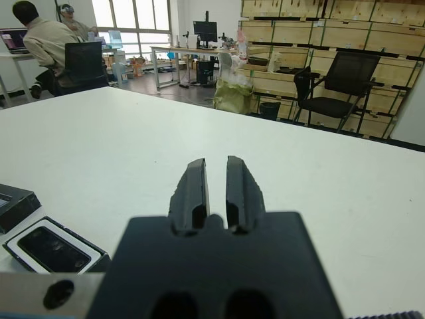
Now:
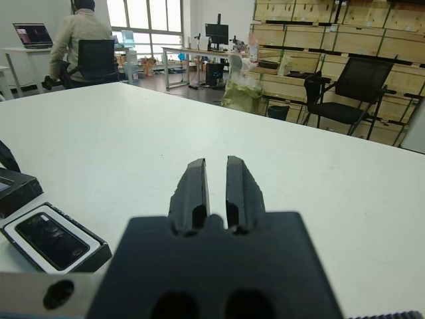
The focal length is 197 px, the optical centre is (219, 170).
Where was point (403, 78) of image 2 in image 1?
[390, 70]
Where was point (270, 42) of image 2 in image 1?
[259, 39]
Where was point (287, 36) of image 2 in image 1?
[275, 32]
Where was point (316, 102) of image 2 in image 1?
[306, 97]
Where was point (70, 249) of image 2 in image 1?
[72, 261]
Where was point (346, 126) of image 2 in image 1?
[336, 120]
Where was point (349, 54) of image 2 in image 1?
[337, 49]
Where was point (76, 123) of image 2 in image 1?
[67, 132]
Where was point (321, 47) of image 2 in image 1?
[309, 42]
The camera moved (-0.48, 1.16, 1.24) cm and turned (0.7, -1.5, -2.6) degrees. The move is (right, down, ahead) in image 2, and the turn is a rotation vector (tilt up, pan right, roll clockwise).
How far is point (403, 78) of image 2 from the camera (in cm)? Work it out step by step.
Same point in image 1: (390, 70)
Lens distortion: too large to triangulate
Depth ≈ 200.5 cm
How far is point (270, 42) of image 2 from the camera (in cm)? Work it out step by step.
Same point in image 1: (259, 39)
Lens distortion: small
Without the rotation = (259, 39) rotated by (-0.7, 1.5, 2.6) degrees = (270, 44)
Parallax in y = 44 − 42 = 2 px, too small to triangulate
Depth ≈ 268.7 cm
